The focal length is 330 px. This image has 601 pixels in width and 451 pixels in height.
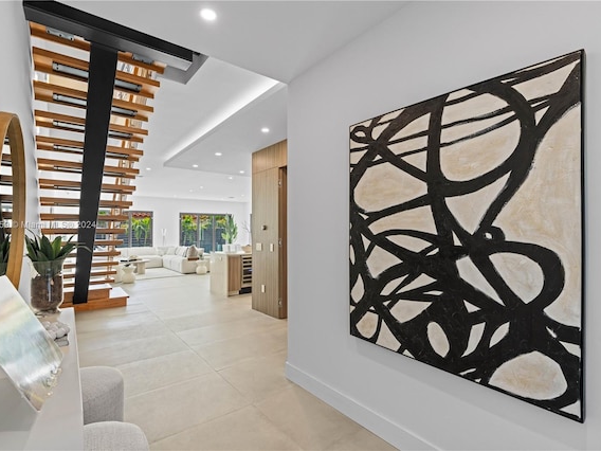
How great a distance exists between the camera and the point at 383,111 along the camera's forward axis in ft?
6.73

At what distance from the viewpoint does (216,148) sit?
5195 mm

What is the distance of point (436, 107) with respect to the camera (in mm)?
1717

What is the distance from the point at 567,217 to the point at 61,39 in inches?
136

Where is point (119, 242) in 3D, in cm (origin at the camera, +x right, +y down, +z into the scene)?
(-263, 25, 480)

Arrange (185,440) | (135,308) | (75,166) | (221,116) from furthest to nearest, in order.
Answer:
1. (135,308)
2. (221,116)
3. (75,166)
4. (185,440)

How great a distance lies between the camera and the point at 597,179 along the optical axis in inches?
48.9

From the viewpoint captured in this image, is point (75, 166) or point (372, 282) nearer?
point (372, 282)

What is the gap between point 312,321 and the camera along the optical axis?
2.60 m

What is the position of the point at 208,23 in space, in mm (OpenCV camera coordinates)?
(-562, -1237, 2034)

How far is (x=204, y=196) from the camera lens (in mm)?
13176

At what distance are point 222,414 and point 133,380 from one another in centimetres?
103

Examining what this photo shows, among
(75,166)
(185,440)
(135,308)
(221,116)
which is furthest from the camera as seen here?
(135,308)

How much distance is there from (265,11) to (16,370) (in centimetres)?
200

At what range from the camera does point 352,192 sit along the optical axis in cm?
217

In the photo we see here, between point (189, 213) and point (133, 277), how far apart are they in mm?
6434

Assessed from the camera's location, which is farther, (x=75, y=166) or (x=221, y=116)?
(x=221, y=116)

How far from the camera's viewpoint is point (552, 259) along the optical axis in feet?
4.31

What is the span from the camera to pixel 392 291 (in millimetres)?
1920

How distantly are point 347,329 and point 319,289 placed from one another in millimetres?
378

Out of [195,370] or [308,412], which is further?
[195,370]

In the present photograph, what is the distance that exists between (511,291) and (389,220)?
0.71 metres

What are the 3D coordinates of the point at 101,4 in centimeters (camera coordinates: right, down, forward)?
(-112, -124, 186)
